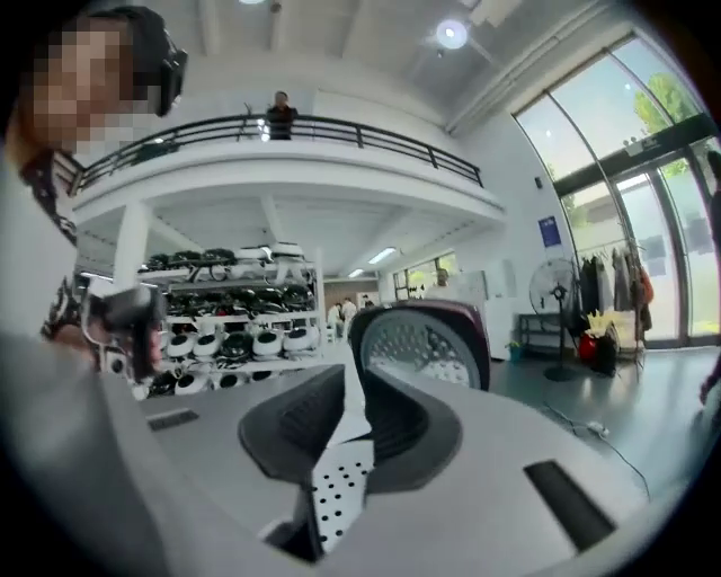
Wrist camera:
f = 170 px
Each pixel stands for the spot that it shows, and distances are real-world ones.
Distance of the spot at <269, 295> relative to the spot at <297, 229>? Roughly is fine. 1.8 m
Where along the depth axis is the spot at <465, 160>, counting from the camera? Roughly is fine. 2.9 m
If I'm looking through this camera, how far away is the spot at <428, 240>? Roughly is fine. 4.2 m
